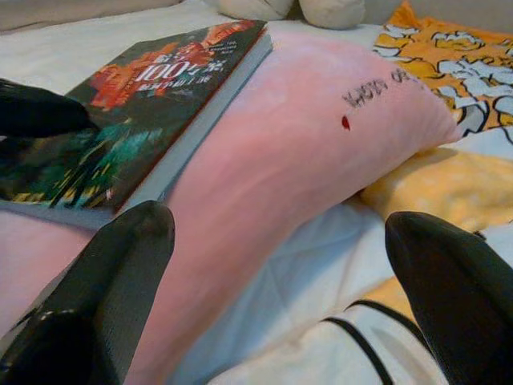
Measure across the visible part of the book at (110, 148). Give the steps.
True size: about 20.8 cm
Edge pixels: (22, 213), (268, 34)
Size in pixels = sqrt((268 - 22)^2 + (213 - 34)^2) = 304 px
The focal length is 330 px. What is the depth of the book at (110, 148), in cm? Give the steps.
Depth = focal length * true size / size in pixels = 330 * 20.8 / 304 = 22.6 cm
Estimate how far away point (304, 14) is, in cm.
105.4
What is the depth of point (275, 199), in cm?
18.8
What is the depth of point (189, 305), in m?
0.160
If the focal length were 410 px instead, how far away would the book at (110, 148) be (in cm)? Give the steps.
Depth = focal length * true size / size in pixels = 410 * 20.8 / 304 = 28.1 cm
